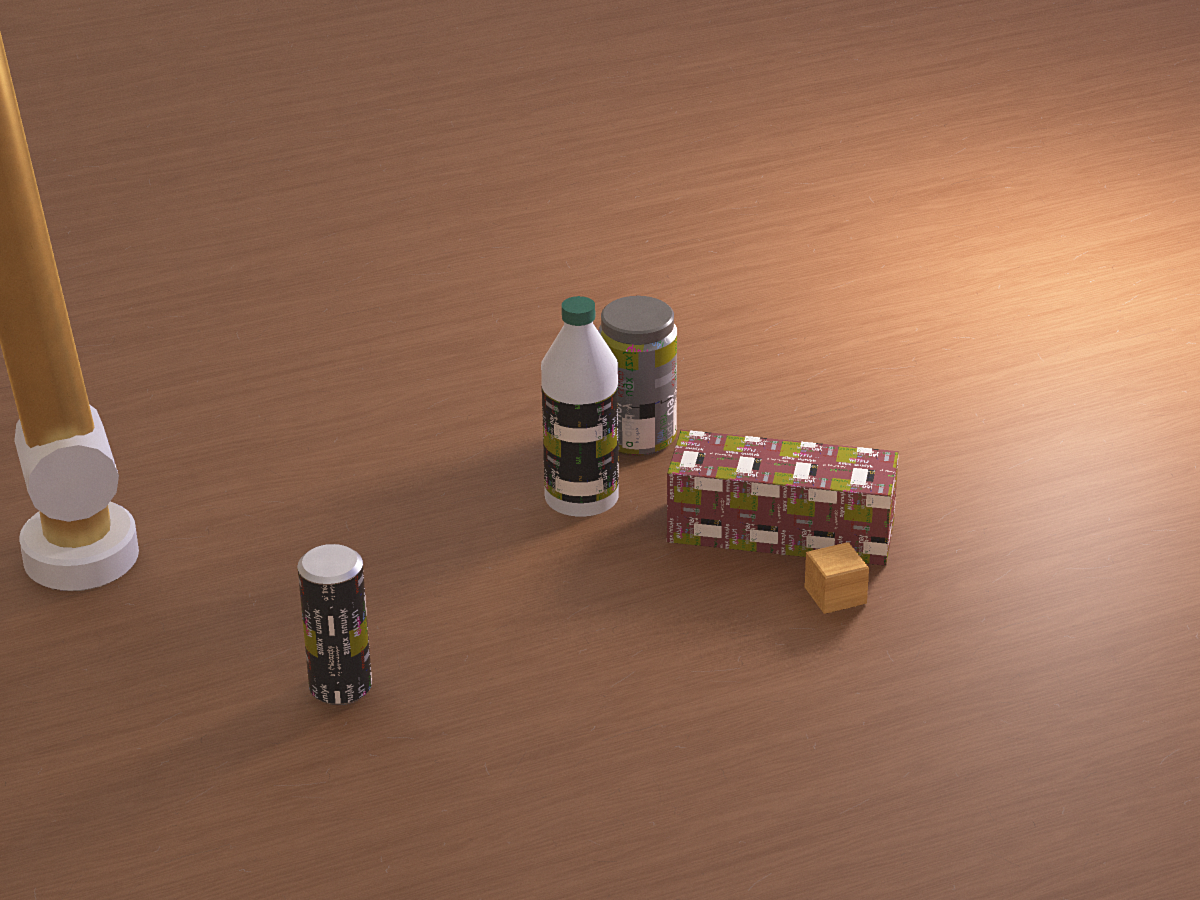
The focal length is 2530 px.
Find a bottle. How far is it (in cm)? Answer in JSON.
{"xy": [580, 416], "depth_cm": 227.8}
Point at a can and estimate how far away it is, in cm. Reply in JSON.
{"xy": [335, 624], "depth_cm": 206.5}
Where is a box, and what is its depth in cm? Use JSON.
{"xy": [780, 495], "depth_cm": 225.1}
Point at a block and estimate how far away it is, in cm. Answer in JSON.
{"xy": [836, 577], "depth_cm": 219.4}
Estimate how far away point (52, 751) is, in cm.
207.2
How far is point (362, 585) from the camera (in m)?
2.068
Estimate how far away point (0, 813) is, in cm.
201.0
